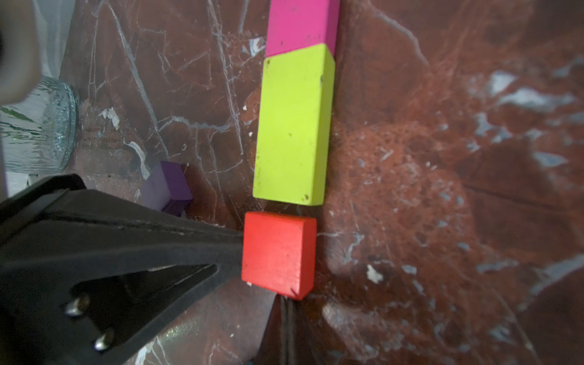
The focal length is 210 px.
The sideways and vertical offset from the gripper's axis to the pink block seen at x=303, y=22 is 1 cm to the right and 11 cm up.
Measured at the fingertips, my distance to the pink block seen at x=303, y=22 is 11 cm.
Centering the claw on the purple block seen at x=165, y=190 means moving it 8 cm to the left and 3 cm up.
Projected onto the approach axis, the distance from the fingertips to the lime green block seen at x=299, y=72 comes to 3 cm.
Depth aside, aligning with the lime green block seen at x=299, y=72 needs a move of 0 cm to the right and 9 cm up.
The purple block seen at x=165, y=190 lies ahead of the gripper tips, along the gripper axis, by 5 cm.
